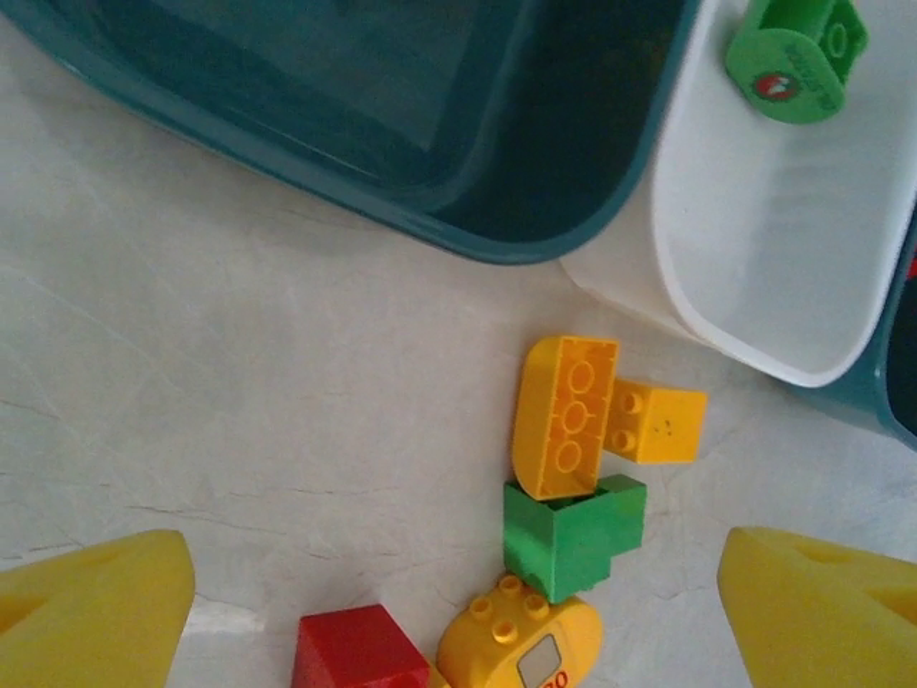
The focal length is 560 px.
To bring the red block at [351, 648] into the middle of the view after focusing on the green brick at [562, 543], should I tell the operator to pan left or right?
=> Left.
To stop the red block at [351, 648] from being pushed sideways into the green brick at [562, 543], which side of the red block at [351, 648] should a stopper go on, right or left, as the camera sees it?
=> Right.
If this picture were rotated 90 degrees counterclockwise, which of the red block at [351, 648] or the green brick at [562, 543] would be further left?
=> The green brick.
